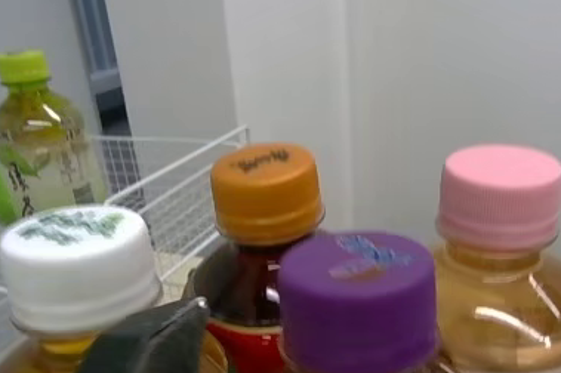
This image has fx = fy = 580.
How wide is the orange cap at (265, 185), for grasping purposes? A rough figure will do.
approximately 0.03 m
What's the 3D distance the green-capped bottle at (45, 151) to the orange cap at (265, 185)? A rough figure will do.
approximately 0.29 m
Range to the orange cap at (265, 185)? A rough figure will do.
approximately 0.16 m
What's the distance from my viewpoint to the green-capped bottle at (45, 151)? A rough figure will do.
approximately 0.38 m
